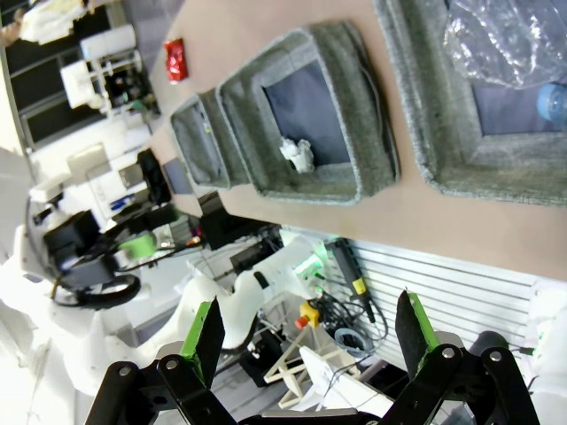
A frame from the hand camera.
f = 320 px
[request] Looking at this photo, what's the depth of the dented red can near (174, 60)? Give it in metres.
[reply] 0.77
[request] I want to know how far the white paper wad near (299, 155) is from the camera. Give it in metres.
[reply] 0.53
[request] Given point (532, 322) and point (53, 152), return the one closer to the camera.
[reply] point (532, 322)
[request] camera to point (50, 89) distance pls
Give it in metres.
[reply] 3.89
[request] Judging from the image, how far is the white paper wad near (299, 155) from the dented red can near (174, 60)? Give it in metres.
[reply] 0.51
